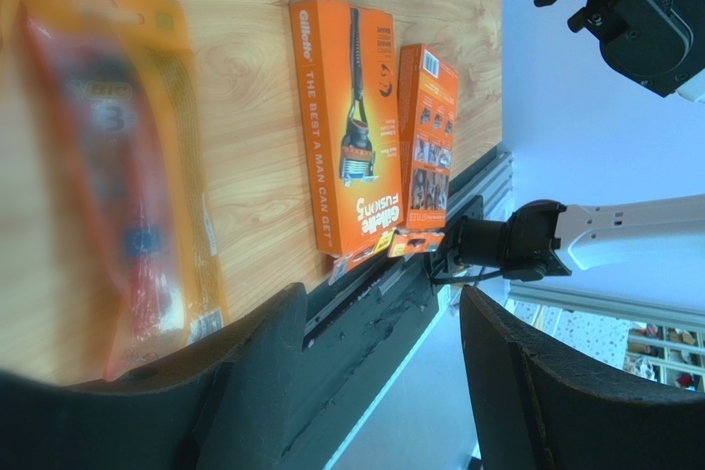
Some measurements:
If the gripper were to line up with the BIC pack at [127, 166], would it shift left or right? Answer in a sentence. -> Pretty sure it's left.
